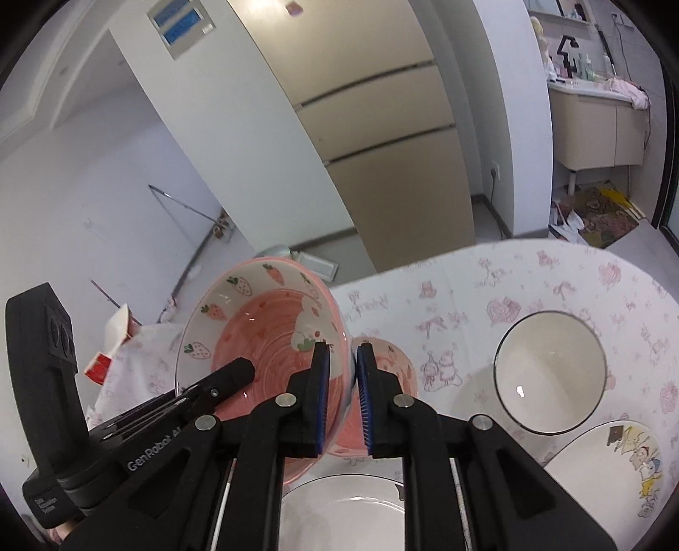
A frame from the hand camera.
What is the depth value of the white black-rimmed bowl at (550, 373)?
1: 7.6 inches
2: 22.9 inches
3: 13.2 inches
1
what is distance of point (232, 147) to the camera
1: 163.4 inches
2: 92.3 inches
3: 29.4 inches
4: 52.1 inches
4
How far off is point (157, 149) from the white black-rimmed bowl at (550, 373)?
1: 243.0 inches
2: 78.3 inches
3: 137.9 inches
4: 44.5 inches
3
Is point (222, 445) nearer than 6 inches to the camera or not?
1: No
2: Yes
2
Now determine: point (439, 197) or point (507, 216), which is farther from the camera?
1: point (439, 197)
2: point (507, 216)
2
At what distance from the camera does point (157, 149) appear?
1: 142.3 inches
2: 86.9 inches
2
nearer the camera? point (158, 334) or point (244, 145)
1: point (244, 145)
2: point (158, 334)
2
